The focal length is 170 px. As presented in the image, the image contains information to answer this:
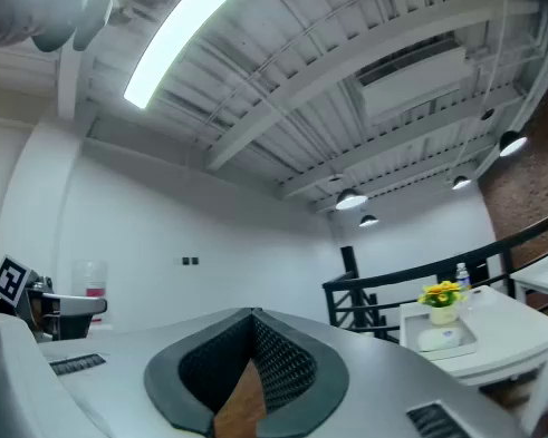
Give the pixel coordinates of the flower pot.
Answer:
(442, 312)

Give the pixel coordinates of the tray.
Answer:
(463, 349)

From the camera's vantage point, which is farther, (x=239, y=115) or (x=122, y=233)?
(x=239, y=115)

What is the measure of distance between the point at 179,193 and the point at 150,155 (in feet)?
2.73

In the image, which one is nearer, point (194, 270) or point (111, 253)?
point (111, 253)

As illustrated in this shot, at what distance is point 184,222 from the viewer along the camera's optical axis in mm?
2422

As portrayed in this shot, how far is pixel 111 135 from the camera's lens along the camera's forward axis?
1785mm

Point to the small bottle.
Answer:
(463, 273)

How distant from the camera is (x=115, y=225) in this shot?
5.398 ft

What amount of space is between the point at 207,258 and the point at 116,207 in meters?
1.54

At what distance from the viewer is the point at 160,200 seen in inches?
87.94

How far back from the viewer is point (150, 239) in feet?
6.40

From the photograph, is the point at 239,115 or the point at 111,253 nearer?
the point at 111,253

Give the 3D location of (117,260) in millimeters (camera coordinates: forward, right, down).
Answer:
(1546, -1927, 523)

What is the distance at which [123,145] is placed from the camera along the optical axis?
1.93 meters

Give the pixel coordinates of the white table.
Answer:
(537,321)

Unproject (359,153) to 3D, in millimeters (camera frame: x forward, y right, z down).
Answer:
(3648, 2027, -1521)

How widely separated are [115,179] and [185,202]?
3.781 ft

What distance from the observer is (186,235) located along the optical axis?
7.811ft

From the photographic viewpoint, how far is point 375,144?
3433mm

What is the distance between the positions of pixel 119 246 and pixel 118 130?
195.3cm
